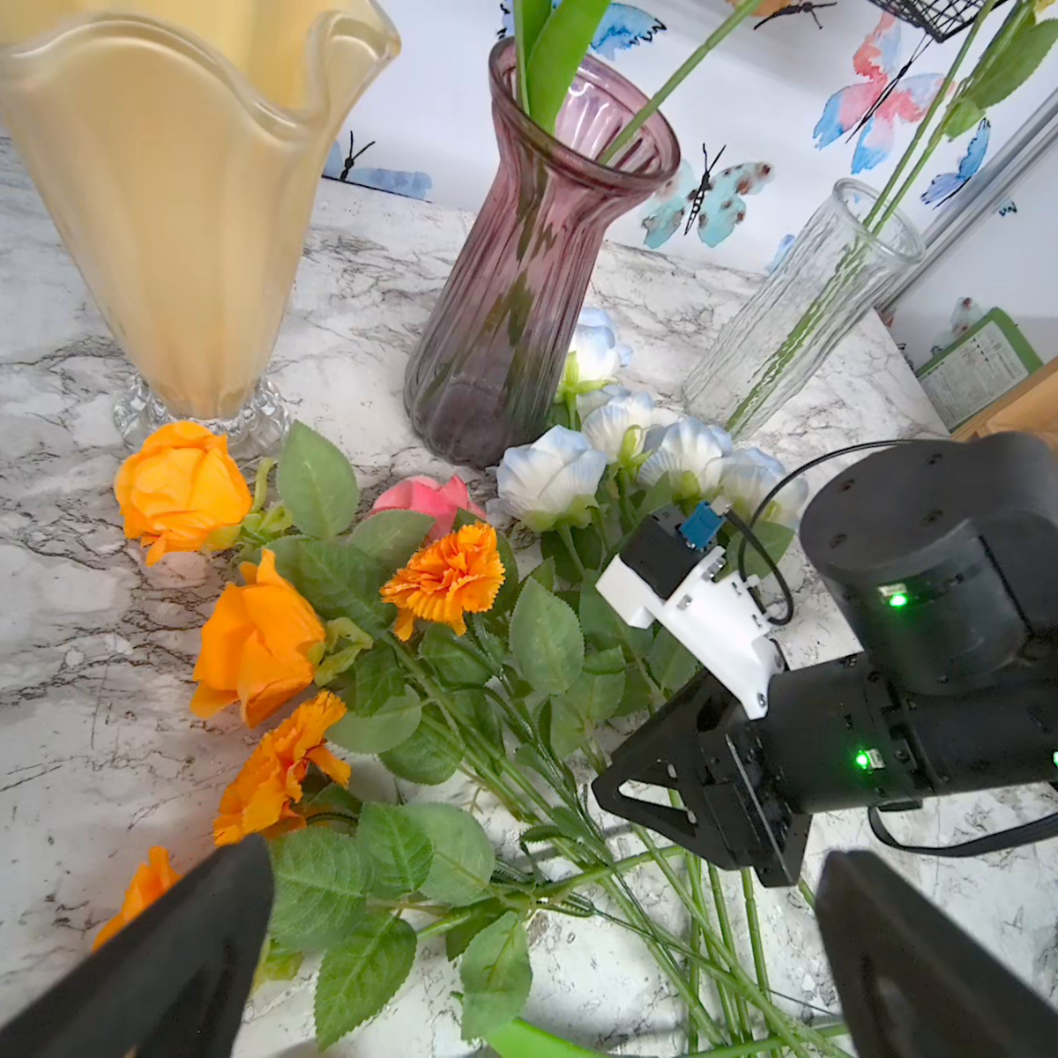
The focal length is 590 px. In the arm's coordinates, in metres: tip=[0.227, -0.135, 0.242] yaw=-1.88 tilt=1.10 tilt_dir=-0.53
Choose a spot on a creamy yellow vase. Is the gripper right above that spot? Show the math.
Creamy yellow vase: pixel (184, 203)
Going straight down, the gripper lands at: (365, 926)
Gap right in the picture ≈ -0.112 m
Gap up in the picture ≈ 0.194 m
Picture right, in the arm's axes = (cos(yaw), sin(yaw)) = (cos(-1.88), sin(-1.88)) = (-0.304, -0.953)
Picture up, in the arm's axes = (-sin(yaw), cos(yaw)) = (0.953, -0.304)
Move = gap right × picture right + gap up × picture up = -0.112 × (-0.304, -0.953) + 0.194 × (0.953, -0.304) = (0.219, 0.048) m
Target = tip + move = (0.227, -0.135) + (0.219, 0.048) = (0.446, -0.087) m
Length of the move = √(0.219² + 0.048²) = 0.224 m
Lined up (within 0.02 m)? 0.224 ≥ 0.02, so no
